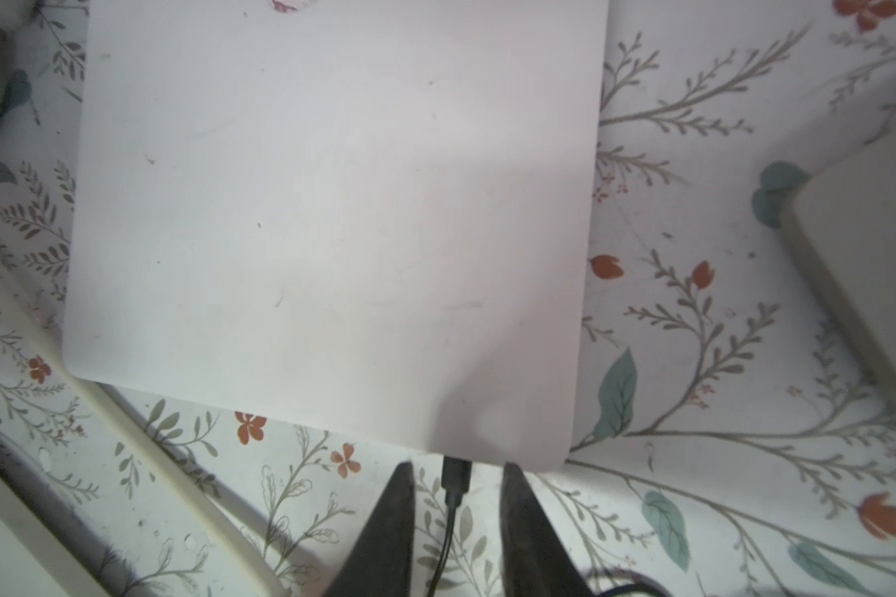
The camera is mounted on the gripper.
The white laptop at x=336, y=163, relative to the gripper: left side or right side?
Confirmed: left.

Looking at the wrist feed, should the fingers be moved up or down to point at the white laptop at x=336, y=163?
Up in the wrist-cam view.

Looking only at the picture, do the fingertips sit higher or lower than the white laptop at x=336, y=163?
The fingertips are lower in the picture.

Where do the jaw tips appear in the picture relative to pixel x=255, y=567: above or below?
In the picture, the jaw tips are above pixel x=255, y=567.

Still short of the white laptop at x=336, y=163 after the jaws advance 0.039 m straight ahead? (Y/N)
Y

